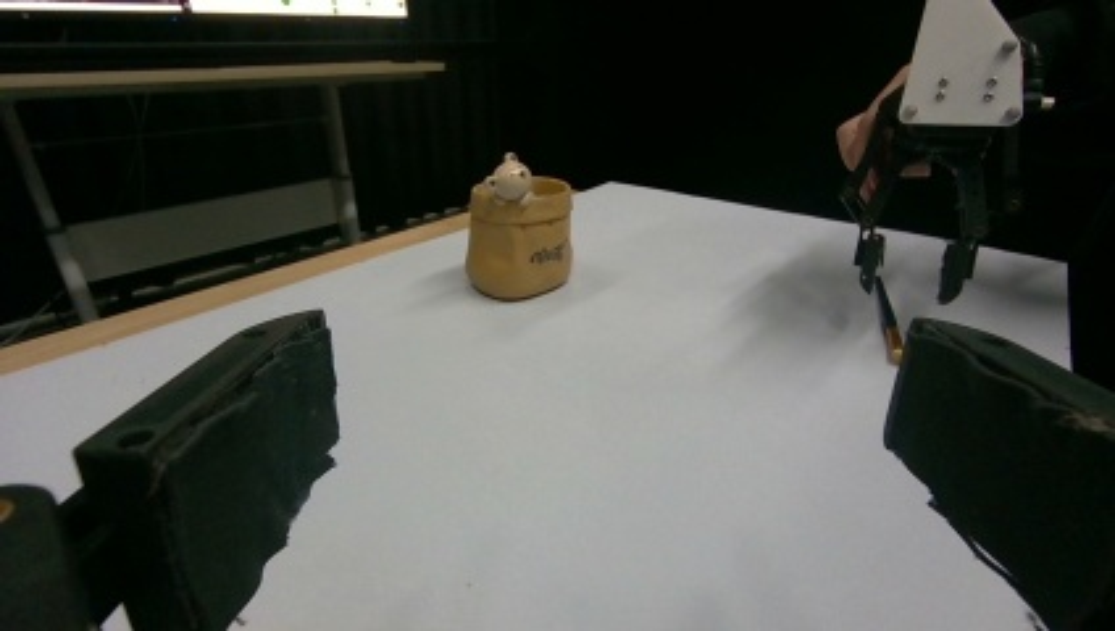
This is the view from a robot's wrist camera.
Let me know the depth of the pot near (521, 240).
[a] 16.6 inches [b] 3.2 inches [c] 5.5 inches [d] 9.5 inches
[a]
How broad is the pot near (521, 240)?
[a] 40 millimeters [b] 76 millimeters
[b]
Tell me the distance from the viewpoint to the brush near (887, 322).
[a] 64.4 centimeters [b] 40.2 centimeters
[b]
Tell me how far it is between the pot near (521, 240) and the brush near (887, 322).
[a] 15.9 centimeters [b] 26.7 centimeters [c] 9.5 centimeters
[b]
